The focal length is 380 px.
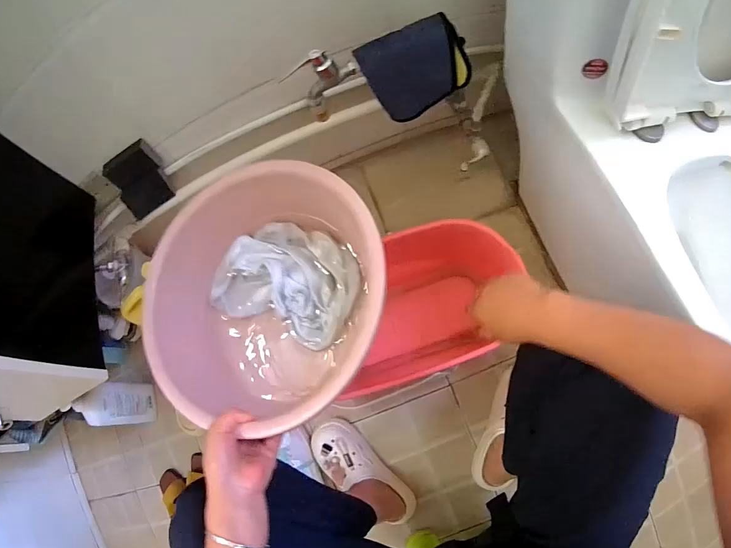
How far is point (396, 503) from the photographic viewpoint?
59.3 cm

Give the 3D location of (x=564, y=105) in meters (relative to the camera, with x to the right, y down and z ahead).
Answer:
(0.244, -0.225, 0.409)

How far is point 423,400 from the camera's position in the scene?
717mm

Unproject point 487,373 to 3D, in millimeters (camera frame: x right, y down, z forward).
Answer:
(237, 198, 711)

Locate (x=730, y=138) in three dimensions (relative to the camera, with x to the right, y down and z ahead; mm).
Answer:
(543, -232, 356)

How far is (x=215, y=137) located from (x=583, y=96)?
575 mm

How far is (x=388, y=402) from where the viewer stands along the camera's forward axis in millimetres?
715

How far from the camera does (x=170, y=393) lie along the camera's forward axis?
0.38 meters

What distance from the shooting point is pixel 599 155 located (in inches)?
15.21

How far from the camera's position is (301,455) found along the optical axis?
686 millimetres

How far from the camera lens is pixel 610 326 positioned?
27.5 centimetres

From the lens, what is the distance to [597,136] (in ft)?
1.29

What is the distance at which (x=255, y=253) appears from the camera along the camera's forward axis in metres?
0.51

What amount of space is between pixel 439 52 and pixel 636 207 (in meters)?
0.32

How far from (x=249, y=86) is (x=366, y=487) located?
70.3 cm
